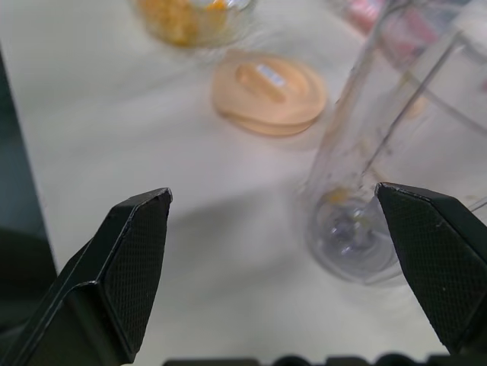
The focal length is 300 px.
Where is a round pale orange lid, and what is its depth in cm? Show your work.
Position in the image: (271, 94)
Opposite edges: (214, 79), (323, 110)
Span in pixels = √((323 - 214)² + (110 - 79)²) = 113 px
True span ≈ 12.3 cm
Distance = focal length · true span / span in pixels = 300 · 12.3 / 113 = 32.7 cm
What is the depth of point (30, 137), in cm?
25.1
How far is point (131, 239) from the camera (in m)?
0.069
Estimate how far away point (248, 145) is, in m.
0.291
